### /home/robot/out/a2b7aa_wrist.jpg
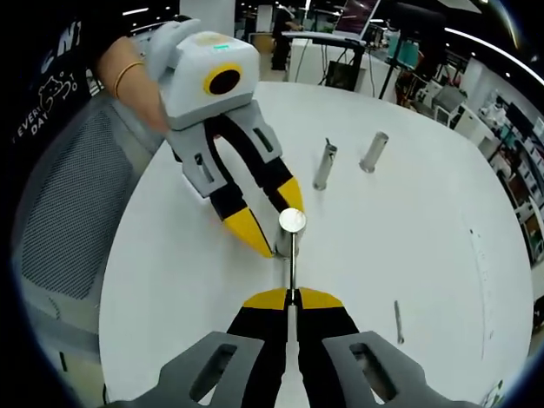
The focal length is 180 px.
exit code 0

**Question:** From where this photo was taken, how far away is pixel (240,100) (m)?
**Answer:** ~0.133 m

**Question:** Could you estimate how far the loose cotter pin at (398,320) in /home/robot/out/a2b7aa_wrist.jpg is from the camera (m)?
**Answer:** ~0.130 m

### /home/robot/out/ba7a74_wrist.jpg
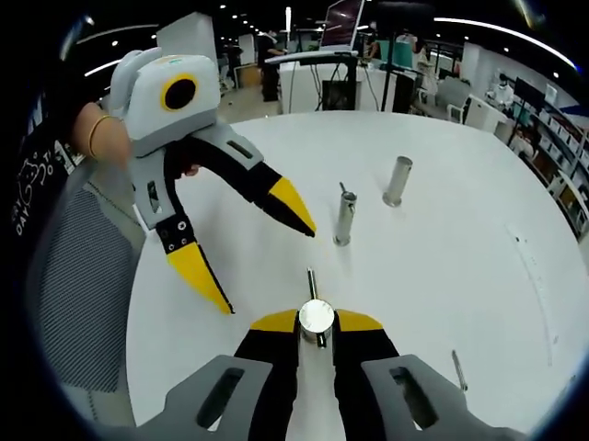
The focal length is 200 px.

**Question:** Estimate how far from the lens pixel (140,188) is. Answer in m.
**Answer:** ~0.092 m

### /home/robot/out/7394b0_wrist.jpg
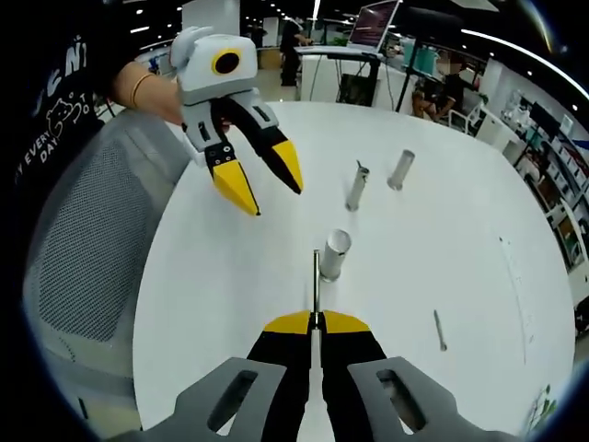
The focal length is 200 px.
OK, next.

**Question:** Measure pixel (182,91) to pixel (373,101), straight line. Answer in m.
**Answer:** ~2.135 m

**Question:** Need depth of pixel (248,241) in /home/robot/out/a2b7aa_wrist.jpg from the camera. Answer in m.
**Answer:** ~0.134 m

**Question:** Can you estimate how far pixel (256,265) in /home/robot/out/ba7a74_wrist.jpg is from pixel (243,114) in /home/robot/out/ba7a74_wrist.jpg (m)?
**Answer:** ~3.221 m

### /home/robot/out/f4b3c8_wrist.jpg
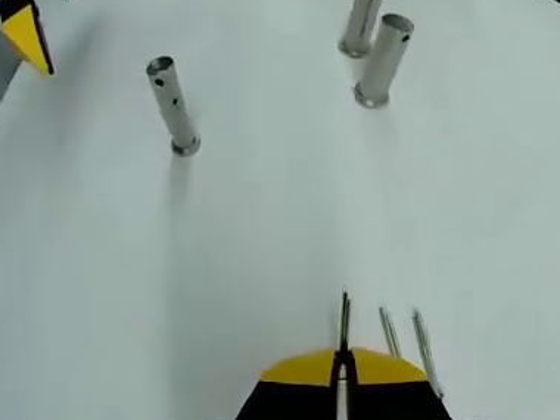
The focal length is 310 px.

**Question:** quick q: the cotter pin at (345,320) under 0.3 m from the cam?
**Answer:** Yes

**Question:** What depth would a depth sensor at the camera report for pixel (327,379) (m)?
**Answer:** ~0.085 m

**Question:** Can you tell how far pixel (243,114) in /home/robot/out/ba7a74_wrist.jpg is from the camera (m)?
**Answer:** ~2.662 m

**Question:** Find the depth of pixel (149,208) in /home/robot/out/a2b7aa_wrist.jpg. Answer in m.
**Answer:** ~0.209 m

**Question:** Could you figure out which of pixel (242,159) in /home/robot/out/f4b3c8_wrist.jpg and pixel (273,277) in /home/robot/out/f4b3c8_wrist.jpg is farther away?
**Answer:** Pixel (242,159) in /home/robot/out/f4b3c8_wrist.jpg

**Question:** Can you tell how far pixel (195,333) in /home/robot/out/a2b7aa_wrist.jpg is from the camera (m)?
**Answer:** ~0.131 m

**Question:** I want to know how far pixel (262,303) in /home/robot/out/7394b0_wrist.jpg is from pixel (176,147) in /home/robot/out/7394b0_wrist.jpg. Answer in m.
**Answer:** ~0.333 m

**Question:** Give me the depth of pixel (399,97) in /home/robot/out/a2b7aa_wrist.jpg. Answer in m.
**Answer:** ~1.470 m

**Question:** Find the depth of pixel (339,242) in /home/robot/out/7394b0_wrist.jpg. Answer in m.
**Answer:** ~0.147 m

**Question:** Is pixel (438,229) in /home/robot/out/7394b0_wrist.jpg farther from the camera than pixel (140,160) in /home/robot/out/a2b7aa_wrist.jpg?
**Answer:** No

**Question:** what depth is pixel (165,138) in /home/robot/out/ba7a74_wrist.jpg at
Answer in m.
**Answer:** ~0.102 m

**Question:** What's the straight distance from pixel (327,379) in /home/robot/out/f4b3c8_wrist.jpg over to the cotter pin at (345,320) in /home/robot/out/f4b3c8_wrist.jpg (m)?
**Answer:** ~0.060 m

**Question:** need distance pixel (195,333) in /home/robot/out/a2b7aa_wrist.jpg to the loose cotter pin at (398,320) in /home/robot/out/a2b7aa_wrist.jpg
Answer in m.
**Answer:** ~0.207 m

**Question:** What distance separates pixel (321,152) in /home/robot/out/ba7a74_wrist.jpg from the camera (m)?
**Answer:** ~0.322 m

